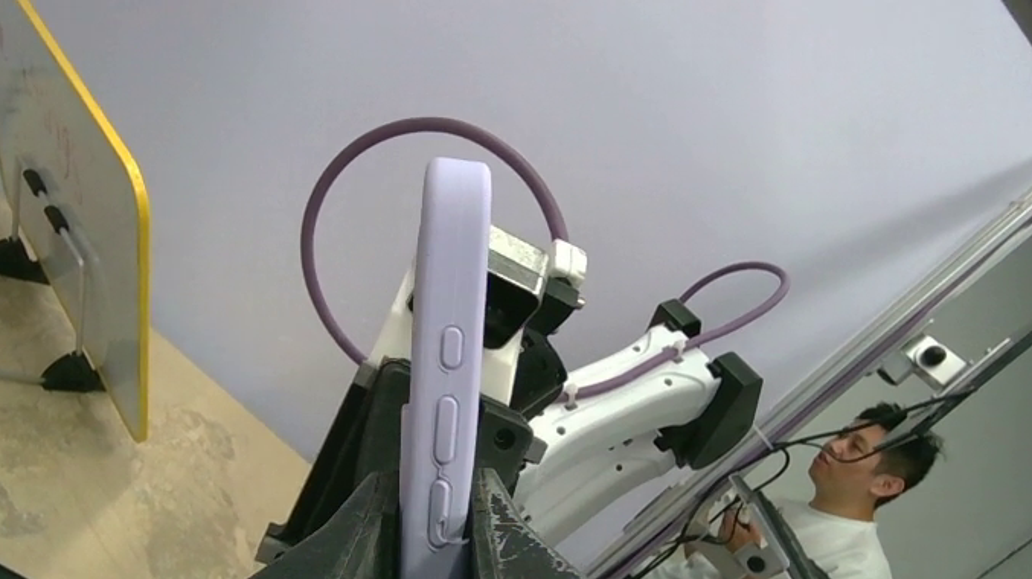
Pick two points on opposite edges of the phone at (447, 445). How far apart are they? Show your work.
True span ≈ 1.2 cm
Endpoints: (403, 443), (474, 447)
Apparent span = √((474 - 403)² + (447 - 443)²) = 71 px
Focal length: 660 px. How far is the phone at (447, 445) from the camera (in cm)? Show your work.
Distance from the camera = focal length · true span / apparent span = 660 · 1.2 / 71 = 11.2 cm
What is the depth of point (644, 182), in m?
0.75
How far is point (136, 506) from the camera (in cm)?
53.5
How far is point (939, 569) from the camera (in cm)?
299.4
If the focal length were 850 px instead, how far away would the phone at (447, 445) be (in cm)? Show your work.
Distance from the camera = focal length · true span / apparent span = 850 · 1.2 / 71 = 14.4 cm
